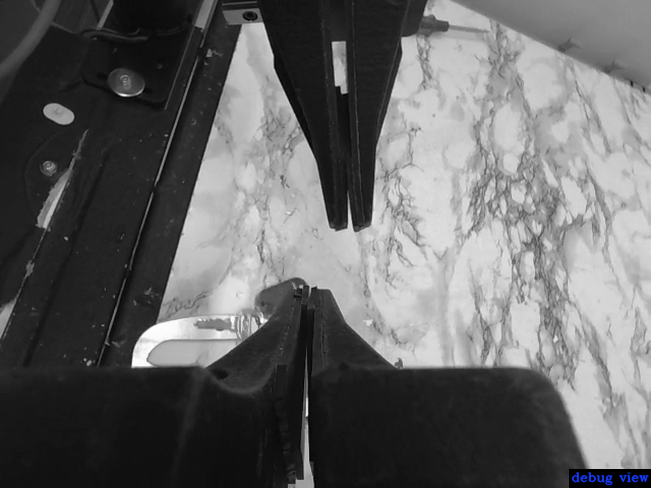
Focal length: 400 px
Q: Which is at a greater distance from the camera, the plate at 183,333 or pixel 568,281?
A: pixel 568,281
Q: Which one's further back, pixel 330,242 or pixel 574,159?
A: pixel 574,159
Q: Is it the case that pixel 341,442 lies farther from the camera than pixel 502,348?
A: no
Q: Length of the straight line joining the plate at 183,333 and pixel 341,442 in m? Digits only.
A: 0.304
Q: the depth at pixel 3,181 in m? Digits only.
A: 0.295
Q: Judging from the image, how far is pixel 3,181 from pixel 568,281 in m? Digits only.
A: 0.559
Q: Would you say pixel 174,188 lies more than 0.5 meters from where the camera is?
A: no
